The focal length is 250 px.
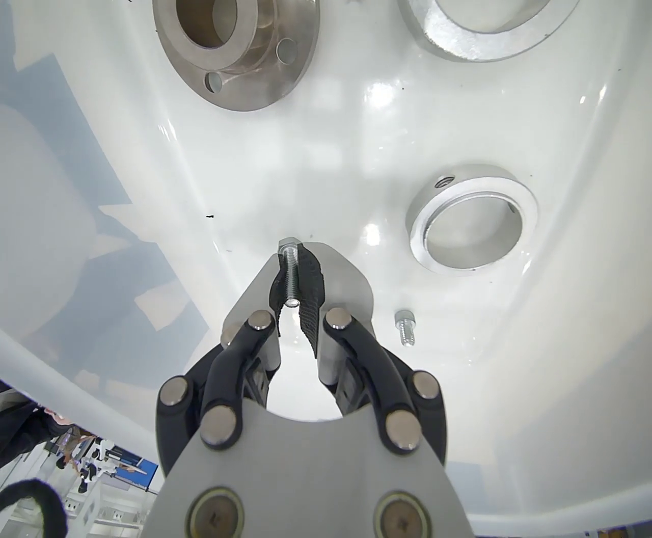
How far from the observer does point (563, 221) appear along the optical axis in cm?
10.1

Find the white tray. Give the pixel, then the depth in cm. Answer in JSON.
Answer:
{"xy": [327, 152], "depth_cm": 10.2}

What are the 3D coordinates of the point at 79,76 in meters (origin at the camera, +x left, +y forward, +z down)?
(0.101, 0.097, -0.082)

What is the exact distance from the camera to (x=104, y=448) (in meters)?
4.485

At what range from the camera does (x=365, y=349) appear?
77 mm

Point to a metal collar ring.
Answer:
(469, 219)

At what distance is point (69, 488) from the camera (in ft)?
12.188

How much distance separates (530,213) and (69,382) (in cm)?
17.5

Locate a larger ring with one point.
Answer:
(483, 25)

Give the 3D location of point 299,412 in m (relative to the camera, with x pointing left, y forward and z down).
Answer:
(0.018, 0.320, 0.199)

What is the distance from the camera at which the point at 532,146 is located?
86 millimetres

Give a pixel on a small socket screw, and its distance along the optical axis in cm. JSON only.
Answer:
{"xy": [405, 326], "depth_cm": 15.0}

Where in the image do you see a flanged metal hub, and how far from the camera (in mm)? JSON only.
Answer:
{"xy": [235, 49], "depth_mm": 66}

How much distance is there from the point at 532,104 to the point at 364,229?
0.079 metres

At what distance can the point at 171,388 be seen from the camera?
0.069m

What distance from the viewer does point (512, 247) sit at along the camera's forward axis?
0.321 ft

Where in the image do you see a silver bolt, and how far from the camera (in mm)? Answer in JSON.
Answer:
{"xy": [289, 275], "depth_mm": 124}

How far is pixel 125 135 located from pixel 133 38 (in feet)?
0.138

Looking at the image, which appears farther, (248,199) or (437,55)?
(248,199)

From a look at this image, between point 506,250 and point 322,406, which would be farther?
point 322,406

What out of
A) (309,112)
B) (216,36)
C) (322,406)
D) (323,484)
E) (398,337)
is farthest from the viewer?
(322,406)

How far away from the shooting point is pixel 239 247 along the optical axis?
0.147 m
